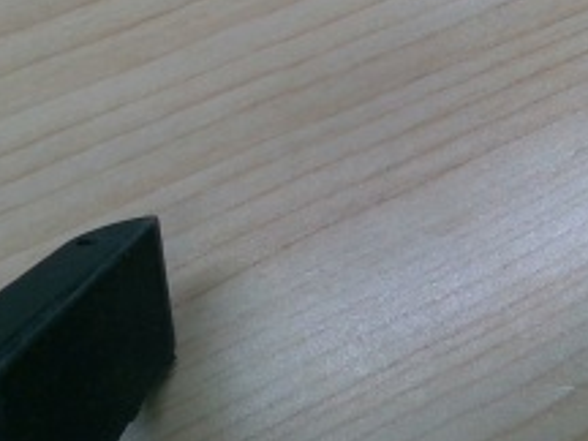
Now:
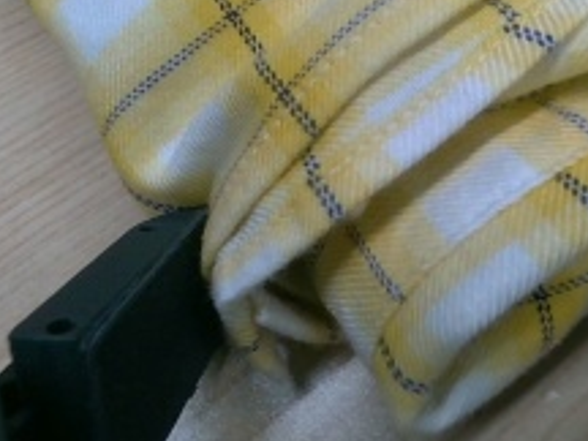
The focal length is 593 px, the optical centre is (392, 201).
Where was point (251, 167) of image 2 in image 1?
out of view
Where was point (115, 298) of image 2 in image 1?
on the gripper
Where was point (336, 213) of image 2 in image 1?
out of view
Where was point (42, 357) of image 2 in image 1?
on the gripper
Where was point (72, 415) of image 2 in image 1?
on the gripper
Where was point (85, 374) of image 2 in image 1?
on the gripper
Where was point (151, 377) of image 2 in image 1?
on the gripper
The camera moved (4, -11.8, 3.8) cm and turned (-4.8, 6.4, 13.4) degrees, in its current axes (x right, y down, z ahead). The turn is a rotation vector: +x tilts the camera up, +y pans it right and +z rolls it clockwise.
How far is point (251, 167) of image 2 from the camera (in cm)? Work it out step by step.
Same point in image 1: out of view, so can't triangulate
Depth ≈ 6.8 cm
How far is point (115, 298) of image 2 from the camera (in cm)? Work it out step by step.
Same point in image 1: it moves with the camera, so can't triangulate
Depth ≈ 6.4 cm
